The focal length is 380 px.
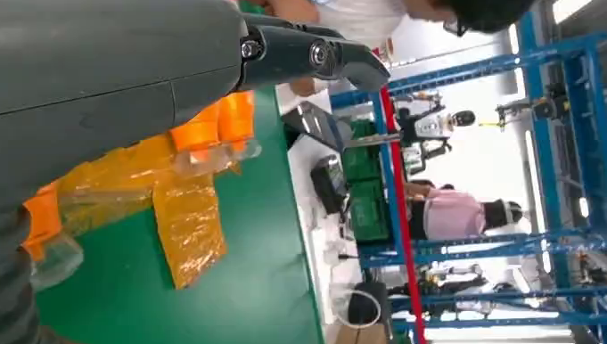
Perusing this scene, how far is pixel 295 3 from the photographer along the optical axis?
0.798m

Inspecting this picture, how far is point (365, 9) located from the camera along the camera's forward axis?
0.818m

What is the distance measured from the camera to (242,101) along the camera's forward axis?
1.694ft

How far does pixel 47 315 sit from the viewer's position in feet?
0.964

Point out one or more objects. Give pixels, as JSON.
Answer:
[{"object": "yellow sheet", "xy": [185, 223]}]

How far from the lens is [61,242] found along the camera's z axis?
248mm
